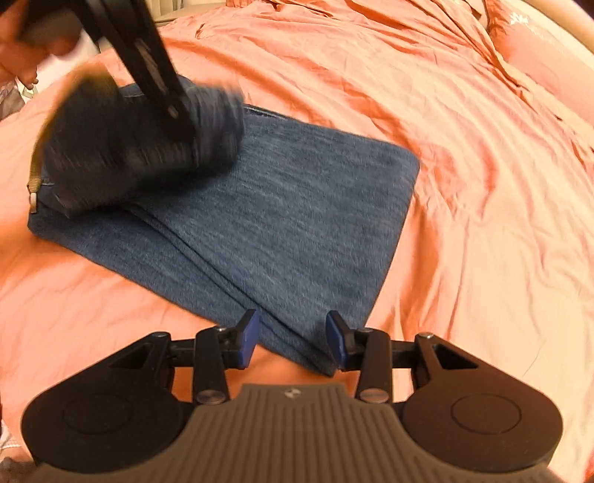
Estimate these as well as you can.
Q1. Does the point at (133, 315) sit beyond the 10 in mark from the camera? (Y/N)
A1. N

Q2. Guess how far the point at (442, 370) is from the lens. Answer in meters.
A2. 0.063 m

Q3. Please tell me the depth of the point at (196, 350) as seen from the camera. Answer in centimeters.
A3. 8.1 cm

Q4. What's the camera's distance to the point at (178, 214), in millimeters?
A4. 218 mm

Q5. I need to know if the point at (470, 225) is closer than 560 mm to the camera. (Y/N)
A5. Y

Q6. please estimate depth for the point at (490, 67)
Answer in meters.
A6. 0.497 m

